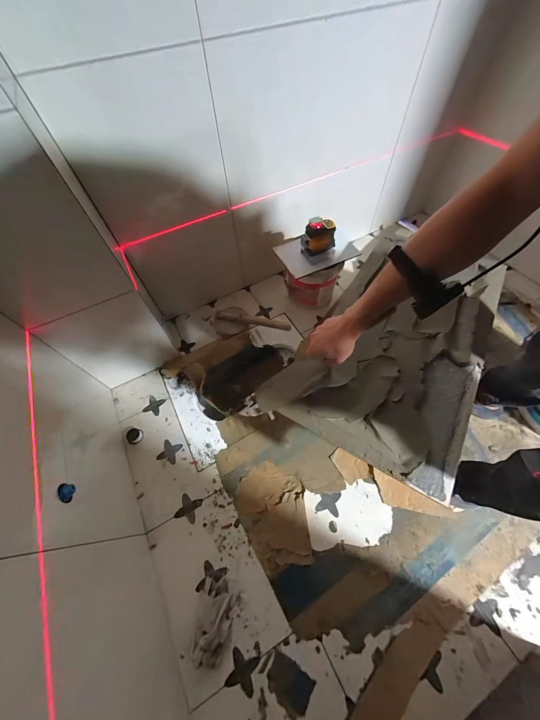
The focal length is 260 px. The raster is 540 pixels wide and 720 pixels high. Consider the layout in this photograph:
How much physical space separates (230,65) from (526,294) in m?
1.518

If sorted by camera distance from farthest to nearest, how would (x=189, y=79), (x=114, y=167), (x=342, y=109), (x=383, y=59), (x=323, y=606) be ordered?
(x=114, y=167) > (x=342, y=109) > (x=383, y=59) > (x=189, y=79) > (x=323, y=606)

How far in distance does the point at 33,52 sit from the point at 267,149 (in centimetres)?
80.9

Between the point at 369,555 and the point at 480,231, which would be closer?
the point at 480,231

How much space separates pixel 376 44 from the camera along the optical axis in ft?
2.723

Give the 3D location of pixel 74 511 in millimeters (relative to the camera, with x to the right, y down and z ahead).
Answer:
(-561, 434, 732)

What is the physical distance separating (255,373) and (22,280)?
804 mm

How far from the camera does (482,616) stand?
664 mm

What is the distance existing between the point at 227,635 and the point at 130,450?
1.997ft

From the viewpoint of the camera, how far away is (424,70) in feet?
3.203

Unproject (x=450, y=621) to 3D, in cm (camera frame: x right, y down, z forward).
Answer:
(46.6, 67.6, 65.8)

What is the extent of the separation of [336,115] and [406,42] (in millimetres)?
271

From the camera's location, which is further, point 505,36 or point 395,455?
point 505,36

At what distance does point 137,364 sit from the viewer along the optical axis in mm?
1089

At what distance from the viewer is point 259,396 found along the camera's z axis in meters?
0.617

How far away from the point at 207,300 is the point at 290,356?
0.505m

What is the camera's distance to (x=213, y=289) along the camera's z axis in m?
1.244

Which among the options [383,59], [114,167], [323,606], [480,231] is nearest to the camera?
[480,231]

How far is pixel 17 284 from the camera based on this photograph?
0.576 meters

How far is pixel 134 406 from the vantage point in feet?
3.314

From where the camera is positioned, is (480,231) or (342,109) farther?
(342,109)

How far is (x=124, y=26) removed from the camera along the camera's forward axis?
531 mm

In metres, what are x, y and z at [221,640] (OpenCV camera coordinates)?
(-0.121, 0.708, 0.643)
